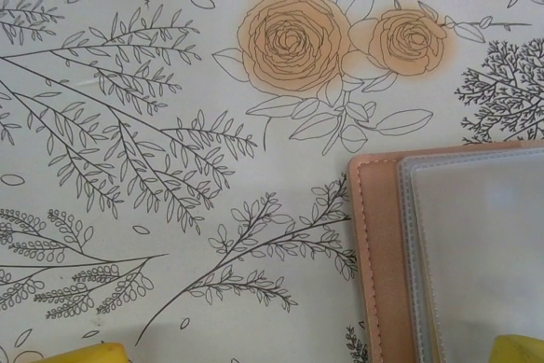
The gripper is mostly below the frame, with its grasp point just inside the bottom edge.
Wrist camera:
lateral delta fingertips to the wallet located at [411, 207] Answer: right 3.3 cm
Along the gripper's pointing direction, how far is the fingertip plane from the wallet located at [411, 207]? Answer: 3.8 cm
